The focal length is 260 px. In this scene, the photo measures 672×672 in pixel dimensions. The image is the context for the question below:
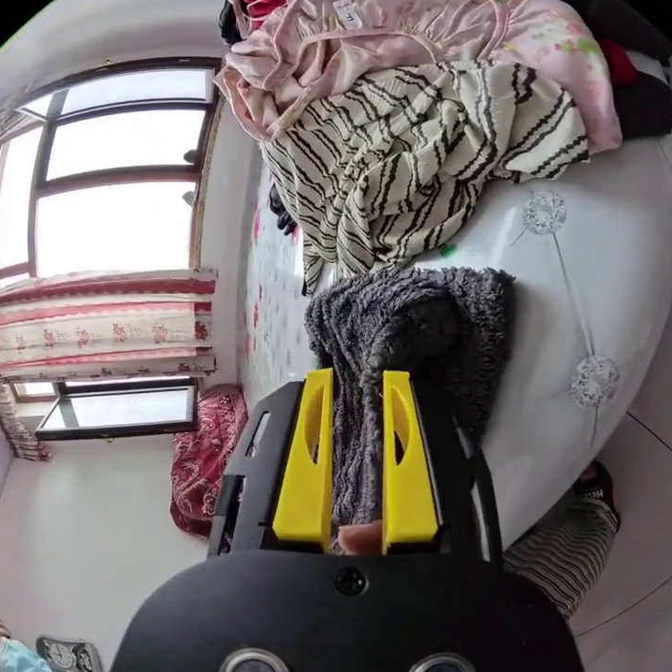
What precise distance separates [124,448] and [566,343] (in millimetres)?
3056

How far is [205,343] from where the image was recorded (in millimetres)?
2076

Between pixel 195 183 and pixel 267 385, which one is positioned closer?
pixel 267 385

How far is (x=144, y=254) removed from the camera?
71.06 inches

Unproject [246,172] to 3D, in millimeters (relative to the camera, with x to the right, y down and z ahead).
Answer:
(-670, -1256, 1762)

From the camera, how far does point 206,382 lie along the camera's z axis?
7.444 ft

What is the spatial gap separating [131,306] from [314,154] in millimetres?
2106

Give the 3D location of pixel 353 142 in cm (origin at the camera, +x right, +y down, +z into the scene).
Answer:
(1.8, -22.3, 26.2)

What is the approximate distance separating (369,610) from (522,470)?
0.203 m

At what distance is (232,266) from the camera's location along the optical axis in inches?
78.95

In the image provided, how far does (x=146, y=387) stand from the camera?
2.181 meters

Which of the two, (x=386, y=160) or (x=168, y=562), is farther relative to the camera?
(x=168, y=562)

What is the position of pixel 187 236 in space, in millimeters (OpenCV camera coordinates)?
(-1208, -855, 1925)

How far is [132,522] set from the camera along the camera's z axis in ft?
4.515

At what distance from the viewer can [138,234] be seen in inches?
68.91

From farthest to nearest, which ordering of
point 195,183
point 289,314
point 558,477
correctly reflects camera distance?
point 195,183, point 289,314, point 558,477

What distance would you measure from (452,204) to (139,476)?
276.0 centimetres

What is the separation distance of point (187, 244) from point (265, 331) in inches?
54.38

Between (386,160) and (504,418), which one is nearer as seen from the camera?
(504,418)

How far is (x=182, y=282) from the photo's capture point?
1.770 m

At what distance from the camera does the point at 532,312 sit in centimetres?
16.5

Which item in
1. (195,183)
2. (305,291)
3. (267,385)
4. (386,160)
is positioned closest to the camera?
(386,160)

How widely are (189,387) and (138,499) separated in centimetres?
115.2
